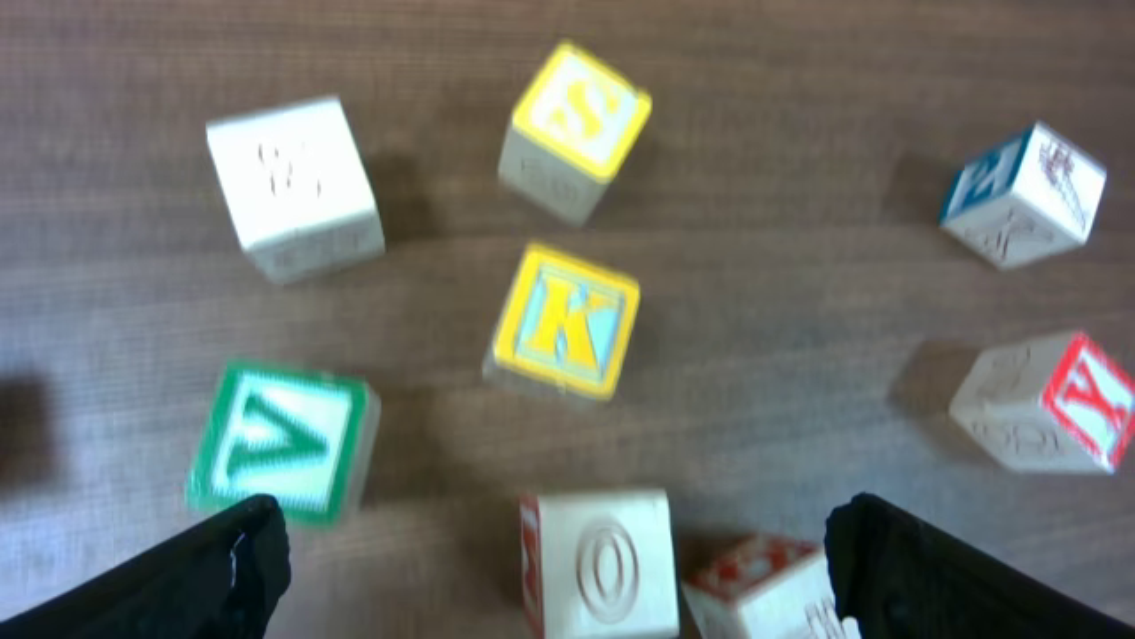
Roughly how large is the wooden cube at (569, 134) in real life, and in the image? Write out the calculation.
Physical size: about 4.2 cm
Opposite edges: (529, 198), (611, 70)
Size in pixels = sqrt((611 - 529)^2 + (198 - 70)^2) = 152 px
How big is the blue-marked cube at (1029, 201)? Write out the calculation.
Physical size: about 4.2 cm
Opposite edges: (974, 162), (1084, 240)
Size in pixels = sqrt((1084 - 974)^2 + (240 - 162)^2) = 135 px
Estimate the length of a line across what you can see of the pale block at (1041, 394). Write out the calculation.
Physical size: about 4.2 cm
Opposite edges: (1040, 471), (1043, 338)
Size in pixels = sqrt((1043 - 1040)^2 + (471 - 338)^2) = 133 px
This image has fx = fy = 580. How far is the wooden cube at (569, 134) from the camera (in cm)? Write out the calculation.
Depth = focal length * physical size / size in pixels = 580 * 4.2 / 152 = 16.0 cm
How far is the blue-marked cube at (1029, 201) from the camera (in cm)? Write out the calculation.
Depth = focal length * physical size / size in pixels = 580 * 4.2 / 135 = 18.0 cm
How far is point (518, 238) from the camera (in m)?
0.174
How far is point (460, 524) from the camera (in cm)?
15.2
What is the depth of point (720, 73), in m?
0.206
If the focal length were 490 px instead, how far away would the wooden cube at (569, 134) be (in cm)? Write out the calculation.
Depth = focal length * physical size / size in pixels = 490 * 4.2 / 152 = 13.5 cm
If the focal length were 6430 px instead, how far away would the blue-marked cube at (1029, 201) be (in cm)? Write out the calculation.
Depth = focal length * physical size / size in pixels = 6430 * 4.2 / 135 = 200.0 cm
